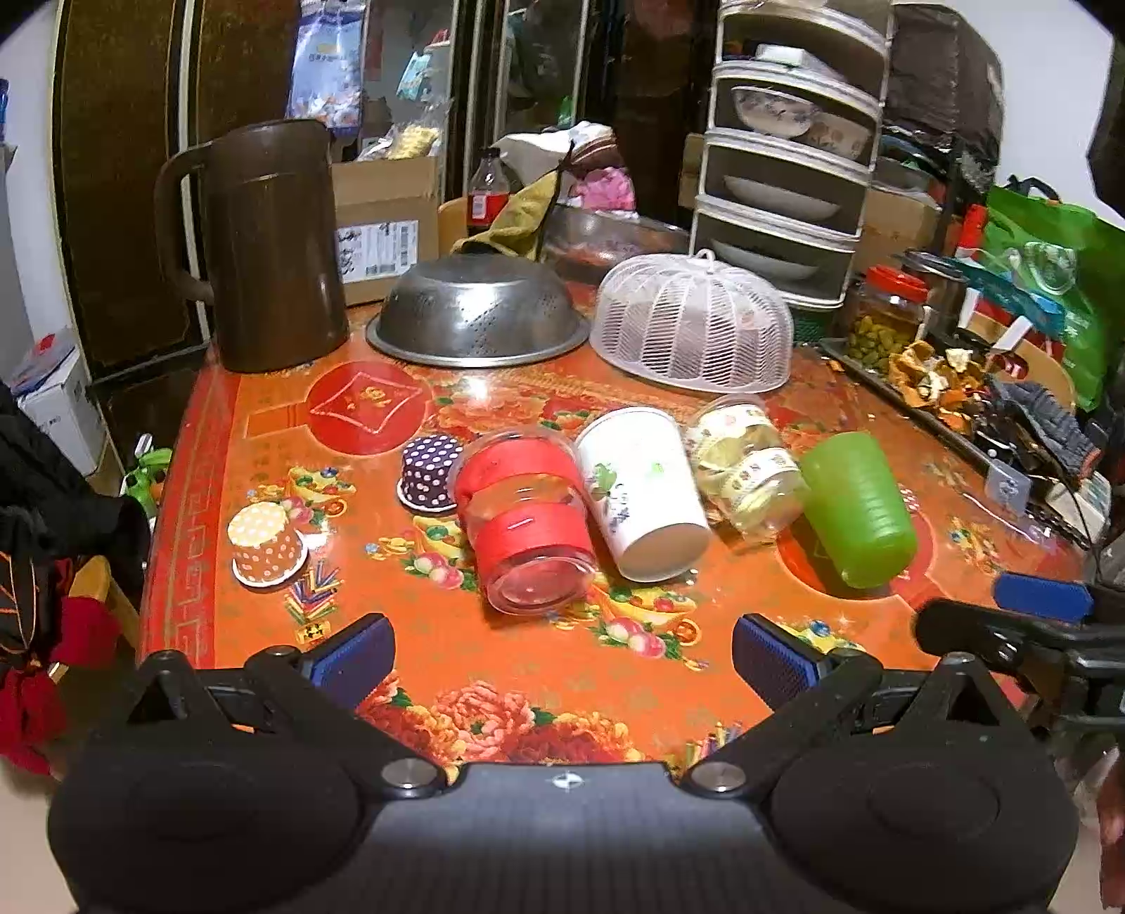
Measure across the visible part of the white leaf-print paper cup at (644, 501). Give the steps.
Actual size ≈ 10.1 cm
Edge pixels: (617, 410), (668, 579)
Size in the image = √((668 - 617)² + (579 - 410)²) = 177 px
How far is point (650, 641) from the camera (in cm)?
26.8
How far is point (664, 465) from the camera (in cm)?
28.0
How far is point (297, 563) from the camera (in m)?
0.276
